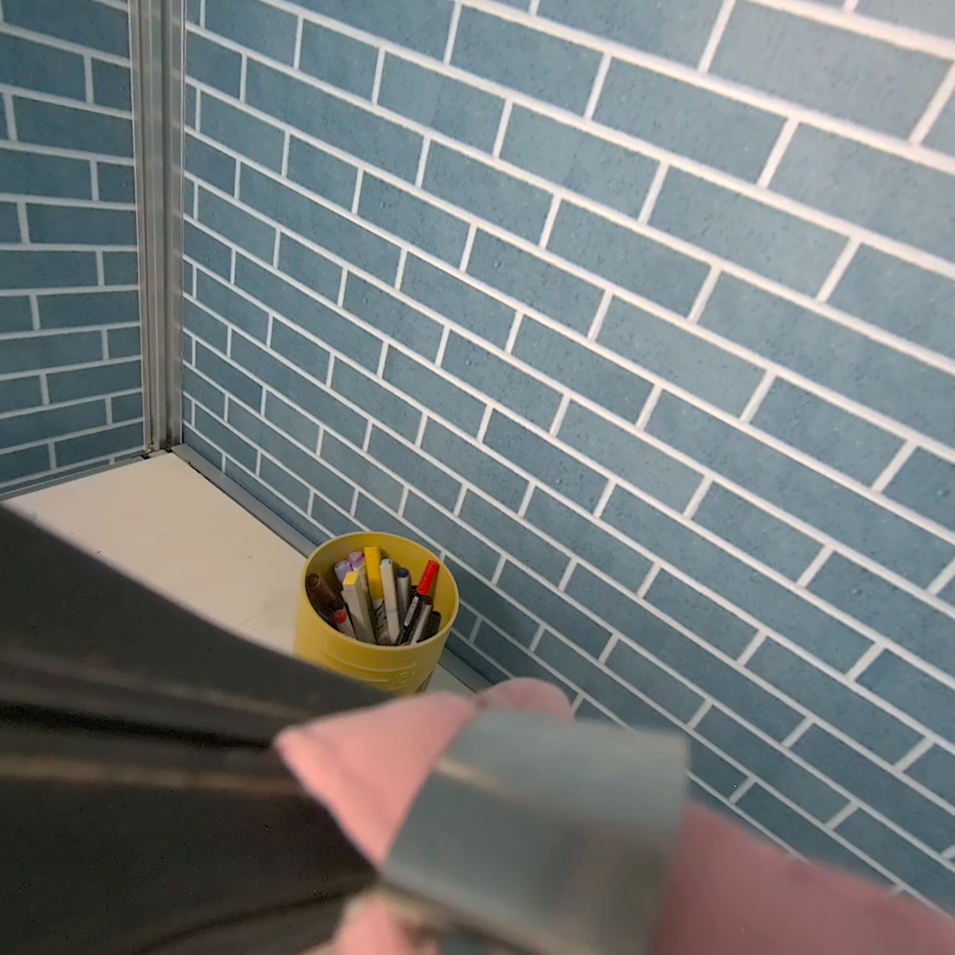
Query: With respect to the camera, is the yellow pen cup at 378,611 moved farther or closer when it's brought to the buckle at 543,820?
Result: Closer
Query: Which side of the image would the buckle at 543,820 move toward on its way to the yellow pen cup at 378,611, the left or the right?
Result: Left
